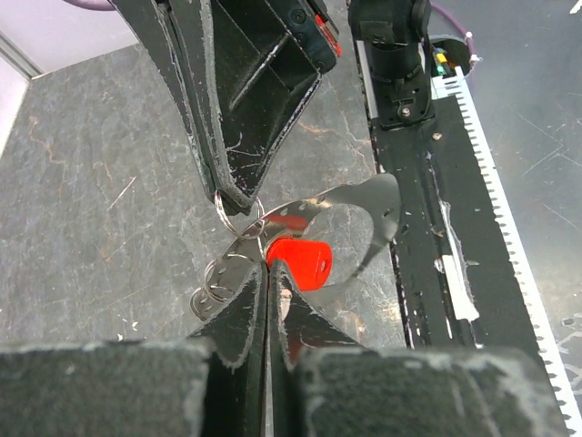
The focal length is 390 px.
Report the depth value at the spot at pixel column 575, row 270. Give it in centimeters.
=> 39.2 centimeters.
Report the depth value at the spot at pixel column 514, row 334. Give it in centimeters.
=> 38.0 centimeters.
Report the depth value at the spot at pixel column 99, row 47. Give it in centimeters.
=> 84.0 centimeters.
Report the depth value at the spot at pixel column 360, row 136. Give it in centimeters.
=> 53.6 centimeters.
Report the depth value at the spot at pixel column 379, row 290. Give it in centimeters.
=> 43.6 centimeters.
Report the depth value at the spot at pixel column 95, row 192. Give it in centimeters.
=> 62.7 centimeters.
